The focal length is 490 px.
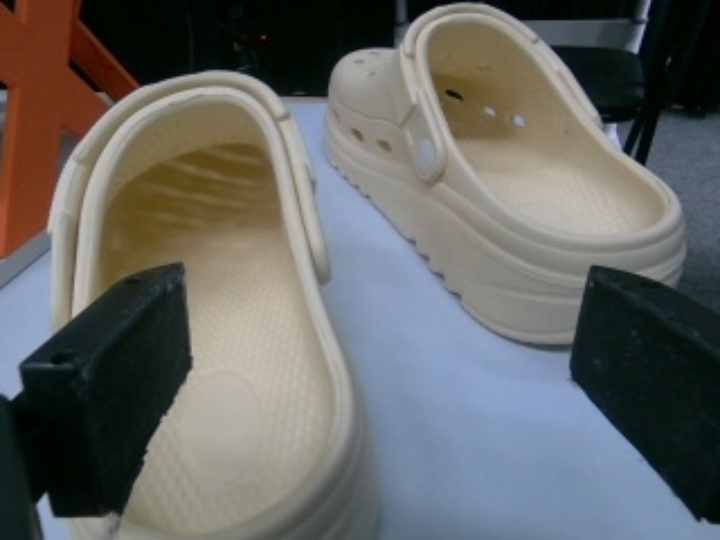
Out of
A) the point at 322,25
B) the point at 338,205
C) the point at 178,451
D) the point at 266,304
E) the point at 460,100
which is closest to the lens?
the point at 178,451

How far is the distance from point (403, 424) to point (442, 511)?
1.31 inches

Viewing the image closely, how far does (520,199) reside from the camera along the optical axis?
239 millimetres

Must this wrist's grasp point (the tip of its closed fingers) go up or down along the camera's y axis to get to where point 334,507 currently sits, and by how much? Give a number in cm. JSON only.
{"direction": "down", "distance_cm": 4.7}

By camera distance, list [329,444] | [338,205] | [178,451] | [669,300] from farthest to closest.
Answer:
[338,205] > [178,451] > [329,444] > [669,300]

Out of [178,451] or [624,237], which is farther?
[624,237]

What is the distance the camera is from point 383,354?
204mm

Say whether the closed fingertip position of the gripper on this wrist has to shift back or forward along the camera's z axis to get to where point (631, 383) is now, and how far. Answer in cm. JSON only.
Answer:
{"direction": "back", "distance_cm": 2.6}

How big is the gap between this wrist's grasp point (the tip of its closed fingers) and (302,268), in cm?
4.9

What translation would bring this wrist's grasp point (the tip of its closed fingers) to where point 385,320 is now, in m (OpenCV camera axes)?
(0.009, 0.016, 0.108)

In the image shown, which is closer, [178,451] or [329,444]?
[329,444]

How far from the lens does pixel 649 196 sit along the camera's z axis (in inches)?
7.91

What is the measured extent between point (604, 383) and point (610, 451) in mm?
91

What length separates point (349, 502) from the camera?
0.115 metres

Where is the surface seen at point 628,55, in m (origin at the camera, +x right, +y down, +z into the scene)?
(0.564, -0.452, 1.055)

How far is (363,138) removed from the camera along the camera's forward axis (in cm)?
29.3

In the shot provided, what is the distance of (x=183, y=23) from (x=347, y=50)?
54.8 centimetres

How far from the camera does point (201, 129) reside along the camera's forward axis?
0.195m

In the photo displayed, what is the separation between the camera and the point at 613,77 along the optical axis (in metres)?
0.959

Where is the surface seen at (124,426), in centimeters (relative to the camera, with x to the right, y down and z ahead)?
(-3.5, 2.3, 7.0)

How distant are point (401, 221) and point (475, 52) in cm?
10.1

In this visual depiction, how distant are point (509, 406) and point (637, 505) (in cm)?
4.7

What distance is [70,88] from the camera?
275mm

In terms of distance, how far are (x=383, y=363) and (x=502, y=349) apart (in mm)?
49

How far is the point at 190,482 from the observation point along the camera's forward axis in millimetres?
128

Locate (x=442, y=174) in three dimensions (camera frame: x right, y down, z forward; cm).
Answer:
(3.7, -4.3, 22.2)

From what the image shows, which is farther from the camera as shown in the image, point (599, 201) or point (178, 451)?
point (599, 201)
